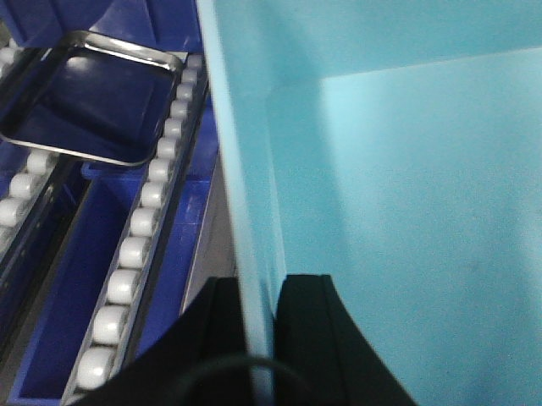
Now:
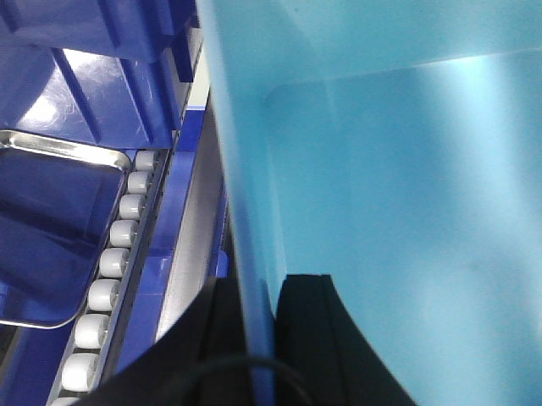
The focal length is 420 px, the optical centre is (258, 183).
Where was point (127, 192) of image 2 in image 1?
[176, 99]
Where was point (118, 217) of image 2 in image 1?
[170, 119]
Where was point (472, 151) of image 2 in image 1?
out of view
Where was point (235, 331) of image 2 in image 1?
on the gripper
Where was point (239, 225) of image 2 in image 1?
moved
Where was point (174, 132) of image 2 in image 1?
hidden
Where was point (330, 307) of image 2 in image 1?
on the gripper
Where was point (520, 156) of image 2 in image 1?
out of view
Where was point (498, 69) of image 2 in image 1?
out of view
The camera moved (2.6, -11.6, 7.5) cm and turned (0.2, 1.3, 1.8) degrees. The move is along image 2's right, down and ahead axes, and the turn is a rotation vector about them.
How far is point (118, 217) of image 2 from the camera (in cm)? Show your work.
Match in image 1: (170, 119)
Lens distortion: small
Corrected for the turn = (170, 119) rotated by (-0.2, -1.3, -1.8) degrees = (158, 123)
Shift in y = 123 − 217 = -94 px
Pixels from centre = 123 − 183 = -60 px
Depth = (focal length × move down − pixels from centre × move ahead) / shift = (420 × (-11.6) − (-60) × 7.5) / (-94) = (-4872 − (-450)) / (-94) = -4422 / (-94) = 47.0 cm
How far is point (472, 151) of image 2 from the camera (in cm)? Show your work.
Match in image 1: out of view, so can't triangulate
Depth by eye ≈ 20.1 cm
